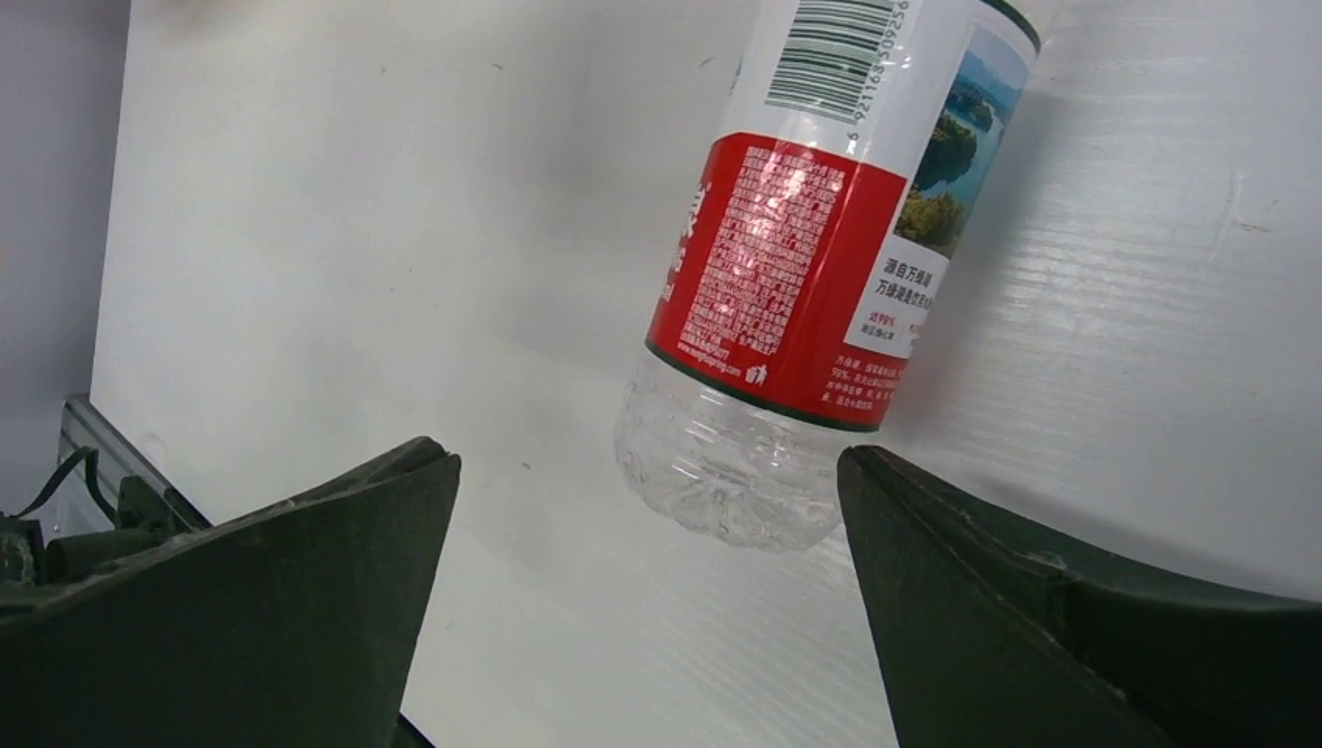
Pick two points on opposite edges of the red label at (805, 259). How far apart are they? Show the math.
Actual size ≈ 5.2 cm
Opposite edges: (757, 406), (840, 157)
Apparent size = √((840 − 757)² + (406 − 157)²) = 262 px
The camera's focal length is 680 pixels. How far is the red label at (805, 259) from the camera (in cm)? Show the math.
Depth = focal length × actual size ÷ apparent size = 680 × 5.2 ÷ 262 = 13.5 cm
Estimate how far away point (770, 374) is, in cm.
13.7
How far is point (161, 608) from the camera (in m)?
0.062
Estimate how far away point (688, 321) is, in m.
0.147
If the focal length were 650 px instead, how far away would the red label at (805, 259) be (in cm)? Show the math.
Depth = focal length × actual size ÷ apparent size = 650 × 5.2 ÷ 262 = 12.9 cm
